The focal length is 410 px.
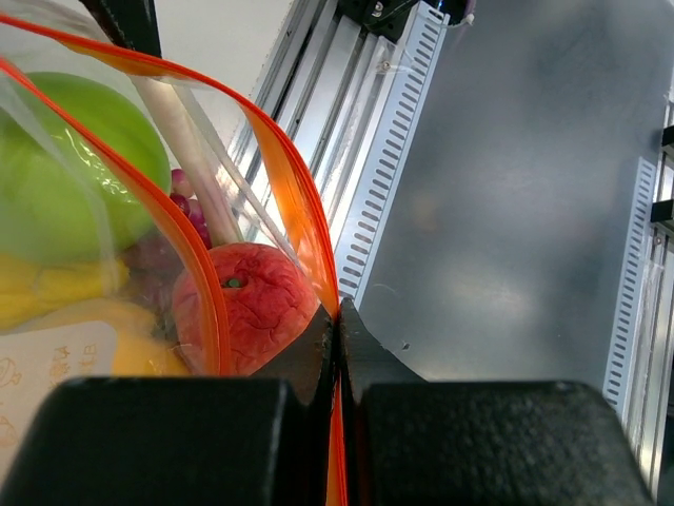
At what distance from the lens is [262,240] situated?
0.338 metres

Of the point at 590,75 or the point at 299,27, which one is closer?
the point at 299,27

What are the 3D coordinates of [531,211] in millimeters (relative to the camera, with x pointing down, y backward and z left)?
(-52, -474, -221)

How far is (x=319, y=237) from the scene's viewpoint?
0.424 feet

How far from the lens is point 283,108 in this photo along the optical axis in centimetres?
36.6

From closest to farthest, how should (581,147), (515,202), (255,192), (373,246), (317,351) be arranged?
(317,351), (255,192), (373,246), (515,202), (581,147)

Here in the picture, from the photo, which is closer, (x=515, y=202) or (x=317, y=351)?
(x=317, y=351)

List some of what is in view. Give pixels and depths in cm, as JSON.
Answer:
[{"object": "reddish fruit", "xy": [248, 300], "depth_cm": 15.4}, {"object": "zipper", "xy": [300, 211], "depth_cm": 12.9}]

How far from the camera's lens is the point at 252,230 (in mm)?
340

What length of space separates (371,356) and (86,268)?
132 millimetres

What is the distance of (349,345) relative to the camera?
0.100 m

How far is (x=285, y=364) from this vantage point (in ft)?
0.290

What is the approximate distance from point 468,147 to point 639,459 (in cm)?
43.8

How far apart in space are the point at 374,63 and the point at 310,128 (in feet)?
0.336

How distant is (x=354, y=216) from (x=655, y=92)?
0.540 metres

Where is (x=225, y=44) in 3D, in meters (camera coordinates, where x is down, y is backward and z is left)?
(-0.182, -0.351, 0.099)

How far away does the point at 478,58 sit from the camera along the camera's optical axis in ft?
1.526

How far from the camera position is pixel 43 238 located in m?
0.154
